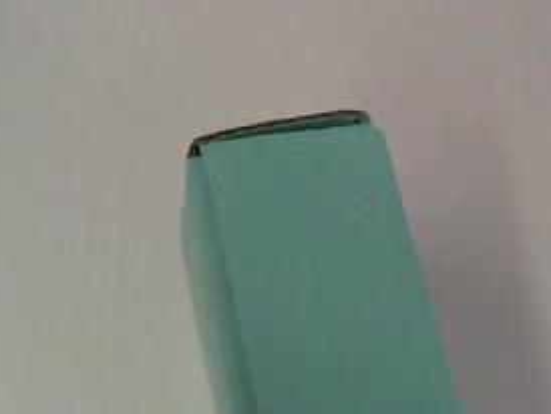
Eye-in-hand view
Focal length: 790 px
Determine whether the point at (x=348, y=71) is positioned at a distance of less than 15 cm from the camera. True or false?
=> False
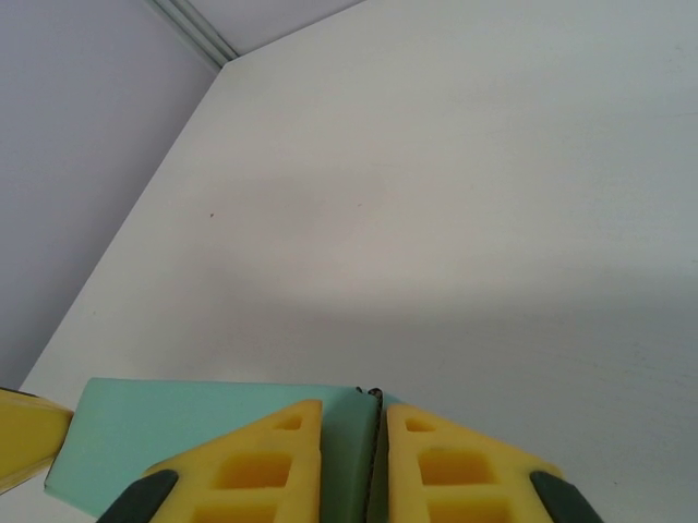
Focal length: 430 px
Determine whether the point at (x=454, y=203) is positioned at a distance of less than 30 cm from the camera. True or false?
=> True
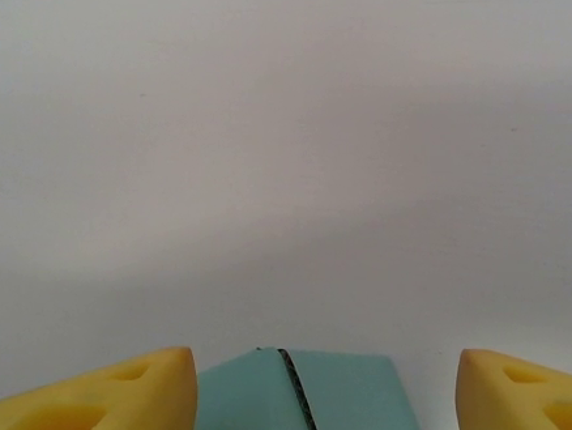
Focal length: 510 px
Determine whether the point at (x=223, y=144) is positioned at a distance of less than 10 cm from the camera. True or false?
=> False
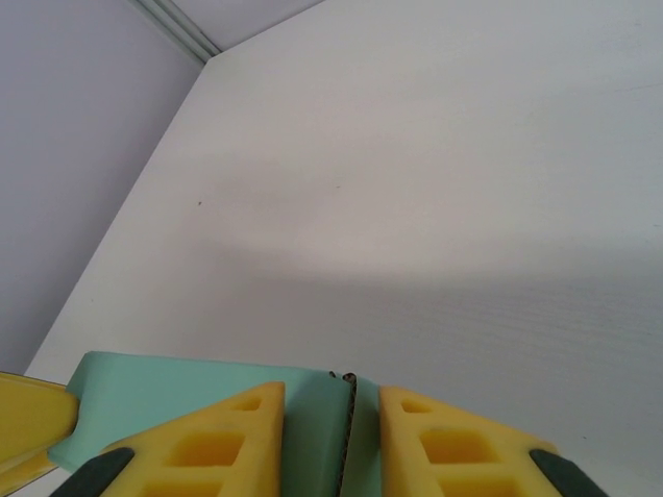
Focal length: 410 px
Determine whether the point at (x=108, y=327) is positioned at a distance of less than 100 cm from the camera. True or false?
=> True
